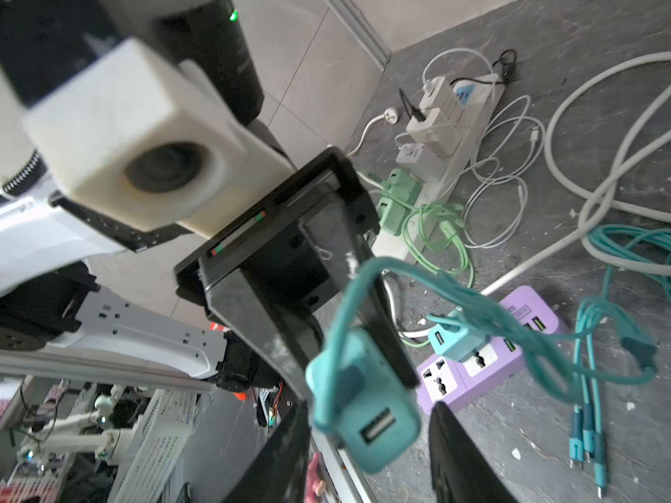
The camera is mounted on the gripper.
[request] A laser rangefinder at the camera fires one pulse that strikes both the teal charger seen at (x=376, y=426) and the white power strip seen at (x=480, y=103). Does the reflection off the teal charger seen at (x=376, y=426) come back later?
Options: no | yes
[reply] no
[request] In this photo, which edge of the white power strip seen at (x=480, y=103) faces toward the teal charger seen at (x=376, y=426): right or left?
Options: right | left
[reply] left
[request] Adding atmospheric haze in post, where far objects fade toward gray, which of the teal charger seen at (x=376, y=426) or the white power strip seen at (x=480, y=103) would keep more of its original color?
Options: the teal charger | the white power strip
[reply] the teal charger
[request] If a robot correctly reported which side of the teal charger seen at (x=376, y=426) the white power strip seen at (x=480, y=103) is on, what did it report, right or left?
Options: left | right
[reply] right
